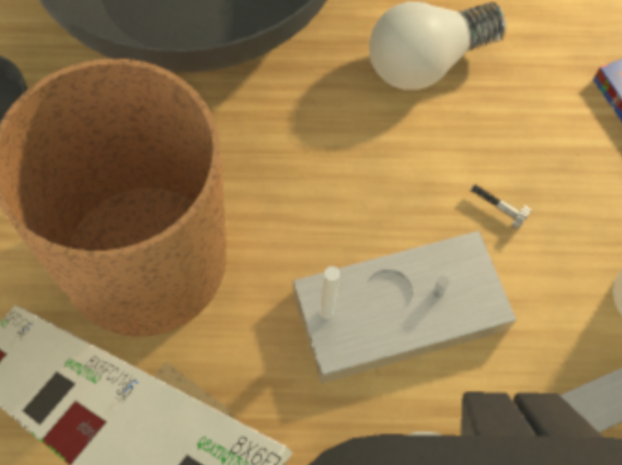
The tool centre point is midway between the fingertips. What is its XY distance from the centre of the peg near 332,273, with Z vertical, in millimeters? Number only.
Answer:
121
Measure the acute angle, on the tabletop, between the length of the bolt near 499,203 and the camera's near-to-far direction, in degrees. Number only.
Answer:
57
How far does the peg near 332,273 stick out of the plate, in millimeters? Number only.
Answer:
56
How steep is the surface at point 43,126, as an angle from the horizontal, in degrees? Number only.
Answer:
89
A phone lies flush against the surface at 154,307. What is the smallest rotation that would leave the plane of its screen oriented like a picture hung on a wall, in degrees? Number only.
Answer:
2
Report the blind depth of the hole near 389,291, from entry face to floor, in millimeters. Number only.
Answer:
4
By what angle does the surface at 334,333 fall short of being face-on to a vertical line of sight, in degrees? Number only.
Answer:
0
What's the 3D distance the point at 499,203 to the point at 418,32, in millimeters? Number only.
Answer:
110
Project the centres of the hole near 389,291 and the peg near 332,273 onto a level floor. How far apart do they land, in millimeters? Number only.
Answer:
37
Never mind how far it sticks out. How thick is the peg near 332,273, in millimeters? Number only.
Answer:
7
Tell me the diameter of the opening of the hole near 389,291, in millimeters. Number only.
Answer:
26
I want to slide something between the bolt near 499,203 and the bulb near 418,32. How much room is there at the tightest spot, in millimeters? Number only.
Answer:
67
